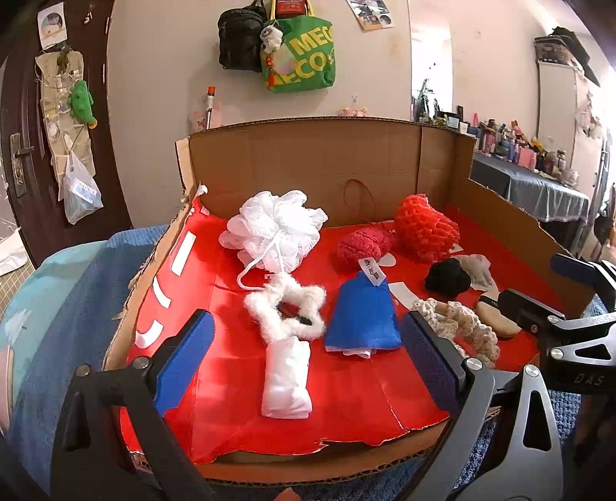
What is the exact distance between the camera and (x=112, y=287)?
204 mm

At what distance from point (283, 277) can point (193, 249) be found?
93 millimetres

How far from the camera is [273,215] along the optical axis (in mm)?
218

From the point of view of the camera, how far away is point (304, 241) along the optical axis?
0.224 m

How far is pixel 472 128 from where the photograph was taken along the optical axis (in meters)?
0.996

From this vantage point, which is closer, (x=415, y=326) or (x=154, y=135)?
(x=415, y=326)

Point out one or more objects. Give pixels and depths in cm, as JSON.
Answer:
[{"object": "blue pouch", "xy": [362, 315], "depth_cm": 16.1}, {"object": "white bath pouf", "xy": [275, 232], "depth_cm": 21.2}, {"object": "black pom", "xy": [446, 277], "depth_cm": 18.0}, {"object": "orange-red crochet bag", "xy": [425, 227], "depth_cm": 22.6}, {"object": "cardboard box", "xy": [308, 162], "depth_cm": 25.6}, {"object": "white fluffy scrunchie", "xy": [285, 308], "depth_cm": 18.0}]

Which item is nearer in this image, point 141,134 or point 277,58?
point 277,58

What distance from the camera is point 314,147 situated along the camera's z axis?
0.248m

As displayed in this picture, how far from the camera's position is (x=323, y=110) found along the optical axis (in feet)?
3.416

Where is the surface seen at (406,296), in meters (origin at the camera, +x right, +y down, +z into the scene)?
(0.089, 0.044, 0.194)

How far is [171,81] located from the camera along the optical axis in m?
0.855

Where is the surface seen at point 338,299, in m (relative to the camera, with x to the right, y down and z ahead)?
(0.026, 0.041, 0.181)

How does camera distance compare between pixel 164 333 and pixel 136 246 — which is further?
pixel 136 246

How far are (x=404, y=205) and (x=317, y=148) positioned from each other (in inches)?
4.53

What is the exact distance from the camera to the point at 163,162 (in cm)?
109.5

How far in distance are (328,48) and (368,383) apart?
114.0cm
